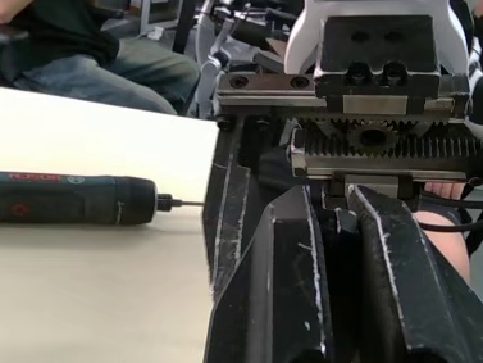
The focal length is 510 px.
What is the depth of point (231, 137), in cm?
15.2
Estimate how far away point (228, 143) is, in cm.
15.2
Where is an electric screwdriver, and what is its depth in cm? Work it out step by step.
Position in the image: (22, 196)
Endpoints: (39, 223), (41, 173)
Span in the image = √((41 − 39)² + (223 − 173)²) = 50 px
Real span ≈ 3.8 cm
Depth = focal length × real span / span in the image = 510 × 3.8 / 50 = 38.8 cm
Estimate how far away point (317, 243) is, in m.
0.071
